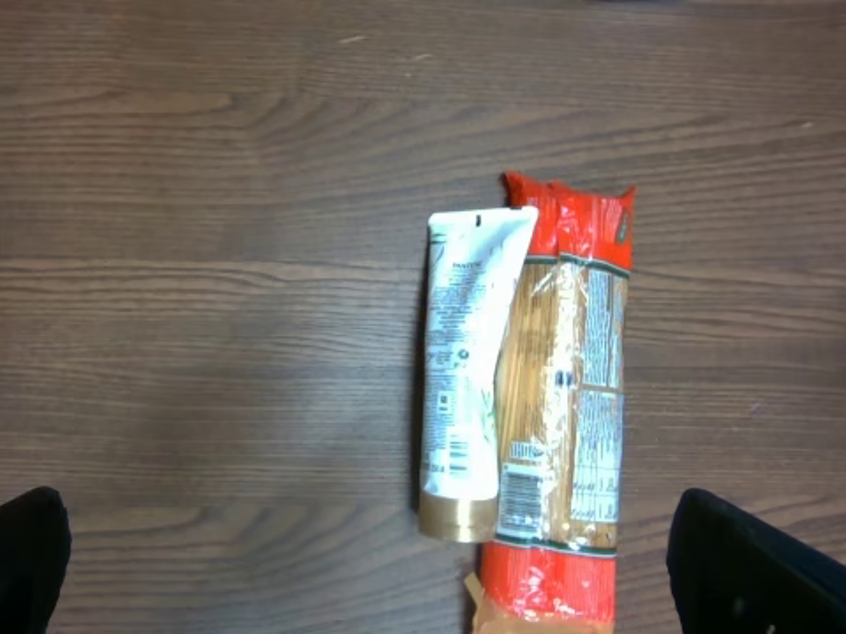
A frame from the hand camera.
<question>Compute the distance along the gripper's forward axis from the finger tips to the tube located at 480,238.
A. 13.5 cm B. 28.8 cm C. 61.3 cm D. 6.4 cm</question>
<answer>B</answer>
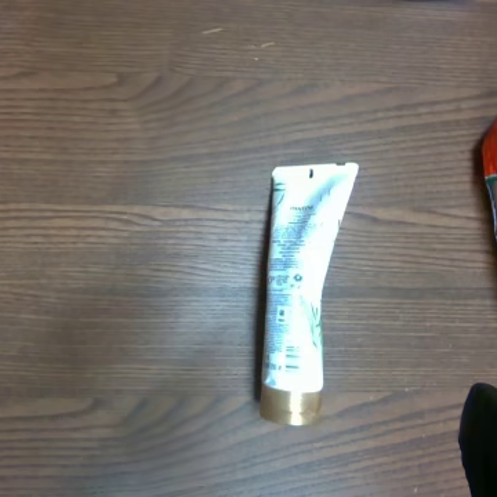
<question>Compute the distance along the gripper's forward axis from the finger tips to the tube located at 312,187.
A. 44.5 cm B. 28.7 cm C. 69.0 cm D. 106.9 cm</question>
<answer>B</answer>
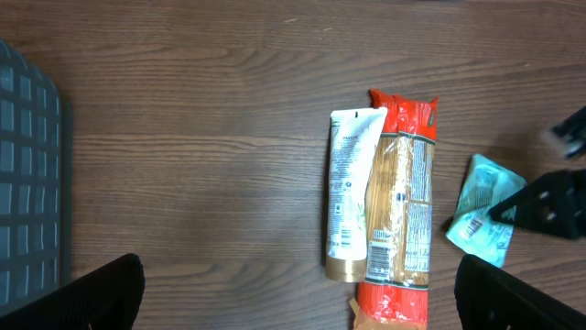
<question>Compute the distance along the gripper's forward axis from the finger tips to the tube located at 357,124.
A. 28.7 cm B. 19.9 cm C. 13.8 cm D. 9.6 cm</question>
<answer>A</answer>
